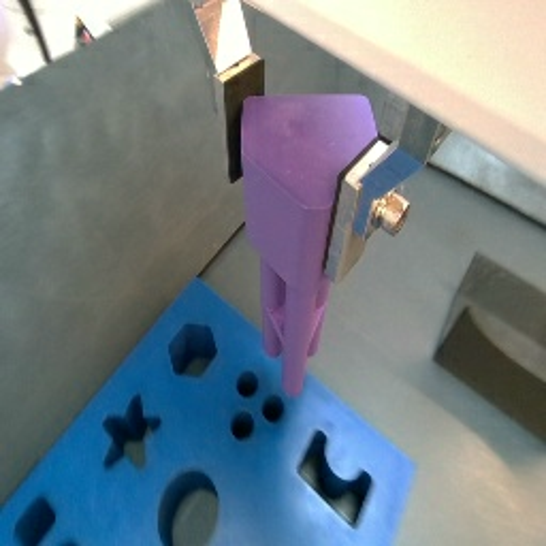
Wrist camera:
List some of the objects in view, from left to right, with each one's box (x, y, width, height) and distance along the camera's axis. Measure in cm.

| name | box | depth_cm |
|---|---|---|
| blue board with holes | [0, 279, 414, 267] | 27.0 |
| gray block with curved cutout | [435, 254, 111, 185] | 28.9 |

